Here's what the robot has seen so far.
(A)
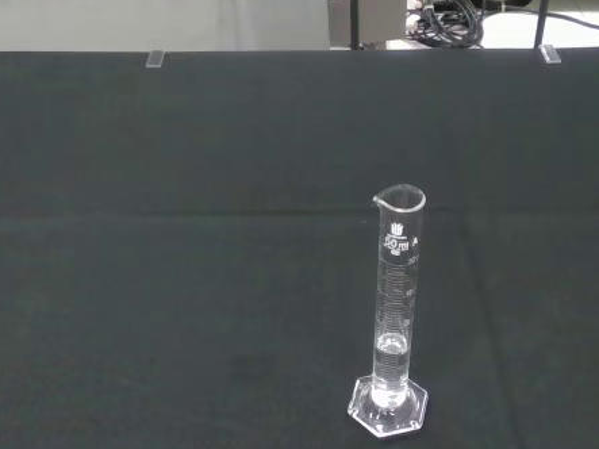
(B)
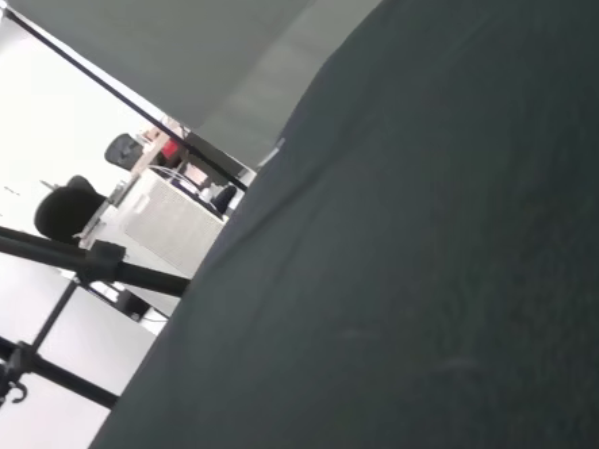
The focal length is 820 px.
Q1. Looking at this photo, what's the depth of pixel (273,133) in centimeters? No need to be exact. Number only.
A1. 235

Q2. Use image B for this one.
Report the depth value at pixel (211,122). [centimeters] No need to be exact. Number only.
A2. 238

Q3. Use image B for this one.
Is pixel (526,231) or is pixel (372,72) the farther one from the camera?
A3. pixel (372,72)

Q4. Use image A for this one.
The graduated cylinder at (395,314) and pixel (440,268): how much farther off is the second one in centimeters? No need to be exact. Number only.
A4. 19

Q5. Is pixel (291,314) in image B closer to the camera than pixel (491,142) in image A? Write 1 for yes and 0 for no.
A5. 1

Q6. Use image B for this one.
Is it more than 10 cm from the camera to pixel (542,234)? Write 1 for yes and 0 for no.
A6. 1

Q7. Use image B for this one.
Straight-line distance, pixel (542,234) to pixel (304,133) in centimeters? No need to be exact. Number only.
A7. 51

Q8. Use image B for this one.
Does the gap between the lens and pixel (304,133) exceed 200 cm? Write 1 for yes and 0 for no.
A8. 0

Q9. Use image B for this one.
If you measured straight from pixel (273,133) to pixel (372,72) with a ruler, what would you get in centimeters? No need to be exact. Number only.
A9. 171

